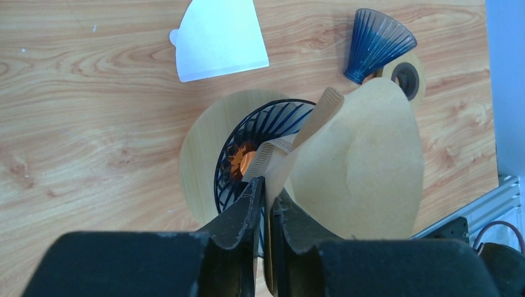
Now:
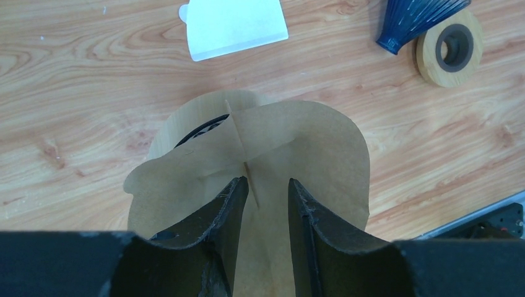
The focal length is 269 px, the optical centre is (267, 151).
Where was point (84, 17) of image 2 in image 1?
[72, 34]
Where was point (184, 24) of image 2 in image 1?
[174, 47]
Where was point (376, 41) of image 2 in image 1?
[343, 72]
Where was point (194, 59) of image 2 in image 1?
[182, 80]
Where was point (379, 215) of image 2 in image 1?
hidden
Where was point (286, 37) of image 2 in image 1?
[267, 65]
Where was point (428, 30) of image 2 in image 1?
[384, 66]
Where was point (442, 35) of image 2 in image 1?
[395, 71]
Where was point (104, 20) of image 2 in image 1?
[94, 38]
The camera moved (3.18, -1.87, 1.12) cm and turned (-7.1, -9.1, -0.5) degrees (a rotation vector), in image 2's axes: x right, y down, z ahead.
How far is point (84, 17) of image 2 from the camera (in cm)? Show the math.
Same point in image 1: (72, 34)
Lens distortion: small
With the camera's turn undone = (72, 34) rotated by (7.1, 9.1, 0.5) degrees = (123, 4)
Disparity in x = 123 - 84 = 39 px
Pixels from centre = 123 - 267 = -144 px
Depth = (focal length * move right - pixels from centre * move ahead) / disparity = (269 * 3.18 - (-144) * 1.12) / 39 = (855.42 - (-161.28)) / 39 = 1016.7 / 39 = 26.1 cm
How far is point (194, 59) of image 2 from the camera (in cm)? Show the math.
Same point in image 1: (182, 80)
Lens distortion: small
With the camera's turn undone = (182, 80) rotated by (7.1, 9.1, 0.5) degrees = (225, 46)
Disparity in x = 225 - 194 = 31 px
Pixels from centre = 225 - 267 = -42 px
Depth = (focal length * move right - pixels from centre * move ahead) / disparity = (269 * 3.18 - (-42) * 1.12) / 31 = (855.42 - (-47.04)) / 31 = 902.46 / 31 = 29.1 cm
